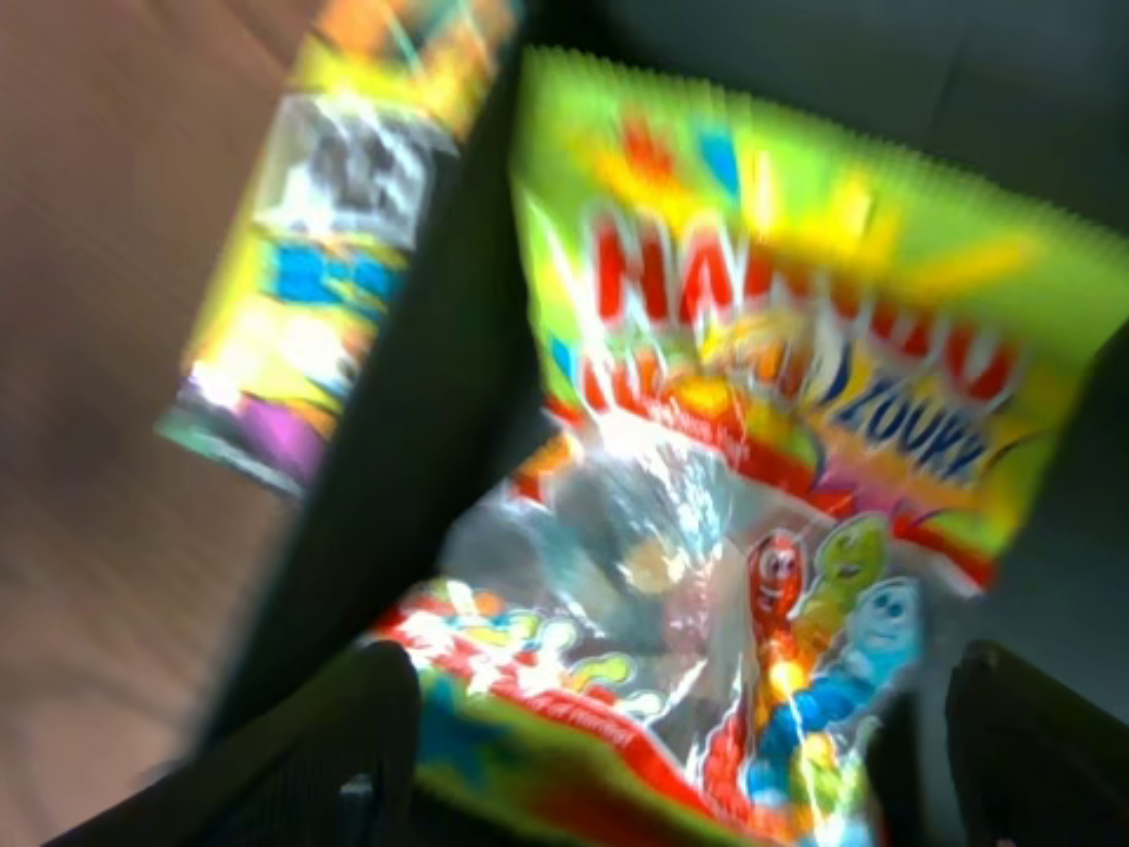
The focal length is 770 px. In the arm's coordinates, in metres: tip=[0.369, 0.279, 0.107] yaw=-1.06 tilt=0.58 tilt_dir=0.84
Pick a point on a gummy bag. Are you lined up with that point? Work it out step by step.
Gummy bag: at (824, 316)
Where the gripper would land: (740, 622)
Offset right in the image ≈ 0.019 m
Offset up in the image ≈ 0.064 m
Image right, in the arm's axes = (cos(yaw), sin(yaw)) = (cos(-1.06), sin(-1.06)) = (0.489, -0.872)
Image up, in the arm's axes = (-sin(yaw), cos(yaw)) = (0.872, 0.489)
Move = offset right · image right + offset up · image up = 0.019 · (0.489, -0.872) + 0.064 · (0.872, 0.489) = (0.065, 0.015) m
Target = tip + move = (0.369, 0.279) + (0.065, 0.015) = (0.434, 0.294) m
Distance to move = √(0.065² + 0.015²) = 0.067 m
Lined up (within 0.02 m)? 0.067 ≥ 0.02, so no
